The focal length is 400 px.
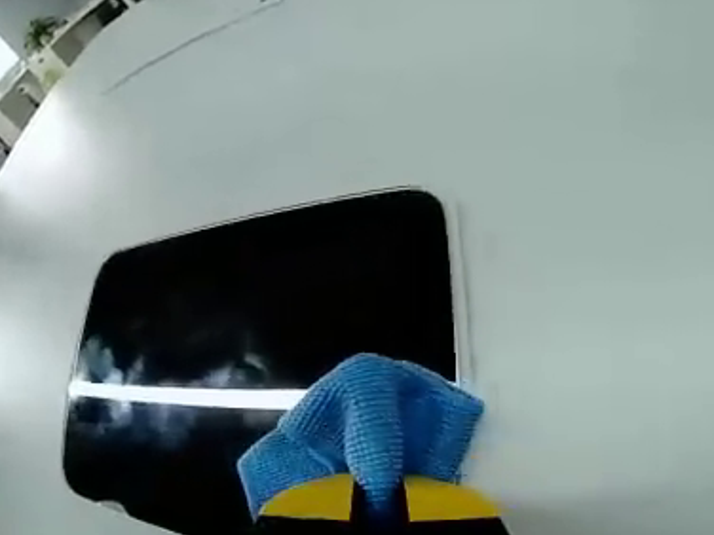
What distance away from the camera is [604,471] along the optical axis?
0.353 feet

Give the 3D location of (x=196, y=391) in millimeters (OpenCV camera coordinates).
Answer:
(-74, 56, 167)

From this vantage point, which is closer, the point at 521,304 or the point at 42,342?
the point at 521,304

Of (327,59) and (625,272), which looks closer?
(625,272)

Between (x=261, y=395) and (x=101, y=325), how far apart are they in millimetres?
134

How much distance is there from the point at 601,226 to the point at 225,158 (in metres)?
0.223

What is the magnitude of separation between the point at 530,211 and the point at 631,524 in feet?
0.443

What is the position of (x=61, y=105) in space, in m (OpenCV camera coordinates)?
(-0.554, -0.320, 0.557)

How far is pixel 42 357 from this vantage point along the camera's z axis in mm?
231

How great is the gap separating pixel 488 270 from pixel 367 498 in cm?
10.1

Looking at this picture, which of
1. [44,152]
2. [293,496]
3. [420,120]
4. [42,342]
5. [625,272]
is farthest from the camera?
[44,152]

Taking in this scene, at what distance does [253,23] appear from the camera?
363 mm

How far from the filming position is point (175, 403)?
16.8 centimetres

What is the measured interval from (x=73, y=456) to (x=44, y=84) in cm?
432.5

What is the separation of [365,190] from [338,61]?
13.4 centimetres

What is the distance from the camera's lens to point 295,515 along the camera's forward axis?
3.02 inches

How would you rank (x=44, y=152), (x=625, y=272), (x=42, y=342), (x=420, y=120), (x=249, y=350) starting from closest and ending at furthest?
(x=625, y=272) < (x=249, y=350) < (x=420, y=120) < (x=42, y=342) < (x=44, y=152)

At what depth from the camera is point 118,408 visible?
17.8 cm

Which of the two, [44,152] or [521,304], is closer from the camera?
[521,304]

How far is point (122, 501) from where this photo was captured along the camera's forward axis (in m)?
0.152

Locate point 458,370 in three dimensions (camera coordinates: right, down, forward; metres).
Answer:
(0.036, 0.037, 0.136)

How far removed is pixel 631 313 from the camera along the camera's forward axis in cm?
12.9

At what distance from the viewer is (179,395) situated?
169mm
